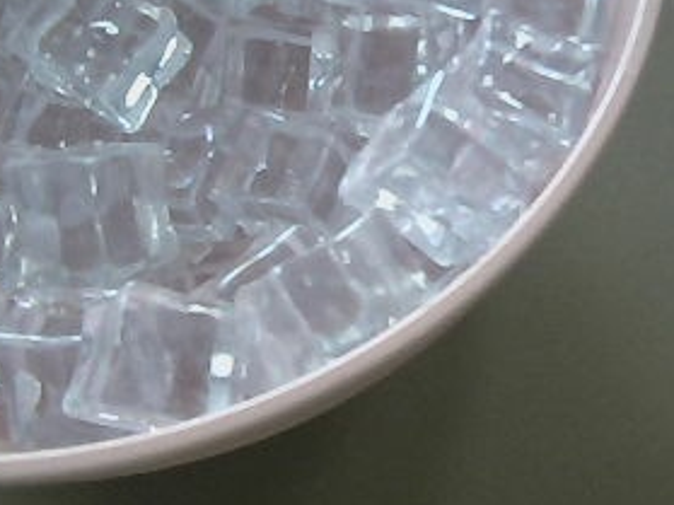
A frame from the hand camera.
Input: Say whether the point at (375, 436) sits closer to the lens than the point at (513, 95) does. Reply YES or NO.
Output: NO.
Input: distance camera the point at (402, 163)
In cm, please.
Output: About 19 centimeters.
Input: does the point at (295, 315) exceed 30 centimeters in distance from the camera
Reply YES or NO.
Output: NO.
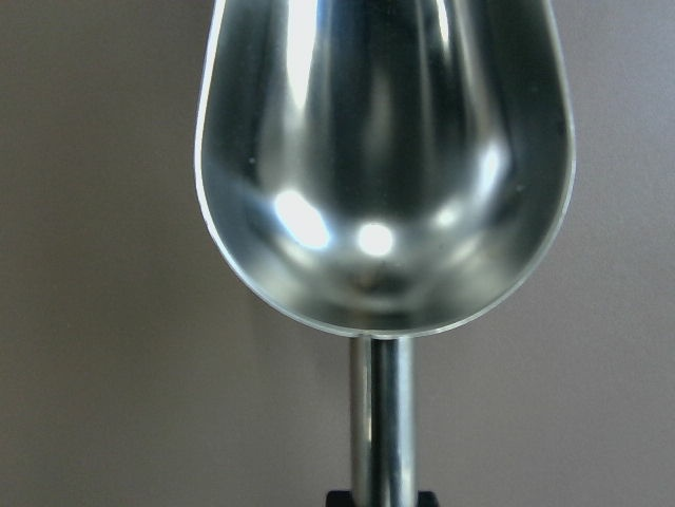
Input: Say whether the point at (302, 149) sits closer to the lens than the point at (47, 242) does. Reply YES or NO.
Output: YES.
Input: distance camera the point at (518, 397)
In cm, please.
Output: About 23 centimeters.
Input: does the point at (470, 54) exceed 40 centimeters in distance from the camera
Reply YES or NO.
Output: NO.
